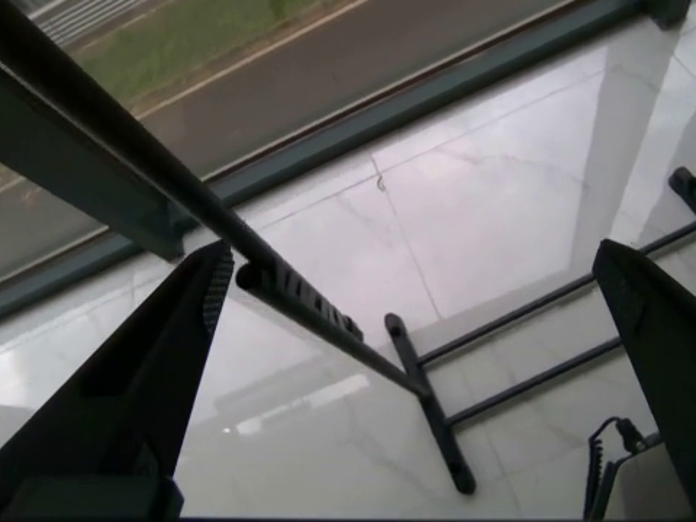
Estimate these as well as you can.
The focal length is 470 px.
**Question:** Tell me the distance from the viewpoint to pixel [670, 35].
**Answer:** 987 millimetres.

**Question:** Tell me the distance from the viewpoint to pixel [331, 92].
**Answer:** 1050 millimetres.

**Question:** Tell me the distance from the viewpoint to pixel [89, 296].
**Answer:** 1213 millimetres.

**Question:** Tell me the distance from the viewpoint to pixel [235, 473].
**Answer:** 981 millimetres.

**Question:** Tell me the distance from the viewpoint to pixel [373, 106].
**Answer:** 1100 millimetres.

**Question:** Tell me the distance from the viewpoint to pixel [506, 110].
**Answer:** 1049 millimetres.

